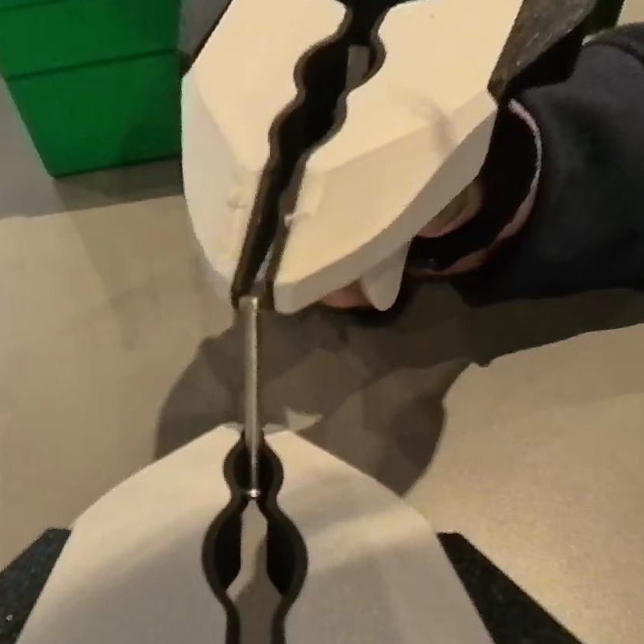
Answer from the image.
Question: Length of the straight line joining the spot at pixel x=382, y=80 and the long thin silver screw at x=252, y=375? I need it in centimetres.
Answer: It's about 6.2 cm.

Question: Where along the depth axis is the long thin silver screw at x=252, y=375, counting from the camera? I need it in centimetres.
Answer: Depth: 12.0 cm.

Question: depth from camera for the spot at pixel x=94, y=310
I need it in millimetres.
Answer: I'd say 263 mm.

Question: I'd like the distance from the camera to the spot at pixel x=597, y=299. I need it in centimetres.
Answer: 25.7 cm.

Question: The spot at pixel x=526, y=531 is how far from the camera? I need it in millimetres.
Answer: I'd say 180 mm.

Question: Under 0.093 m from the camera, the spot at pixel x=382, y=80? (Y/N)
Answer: N

